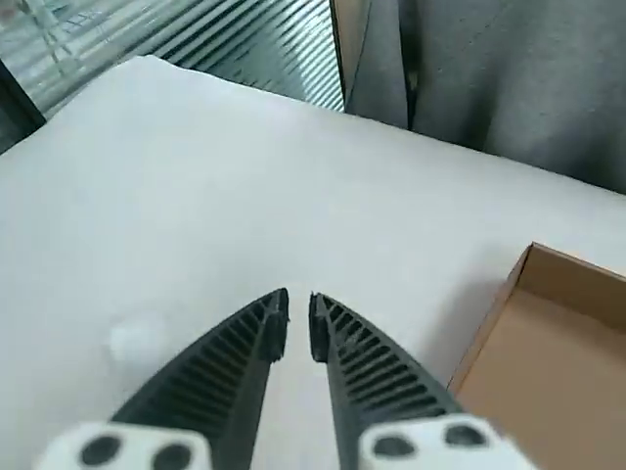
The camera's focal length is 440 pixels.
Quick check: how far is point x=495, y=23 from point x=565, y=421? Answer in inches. About 13 in.
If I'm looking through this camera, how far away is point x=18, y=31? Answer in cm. About 54 cm.
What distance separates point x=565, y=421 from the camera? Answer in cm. About 30 cm.
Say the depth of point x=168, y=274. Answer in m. About 0.41 m.
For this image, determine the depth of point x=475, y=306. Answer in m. About 0.35 m.
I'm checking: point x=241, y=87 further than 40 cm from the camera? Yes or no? Yes.
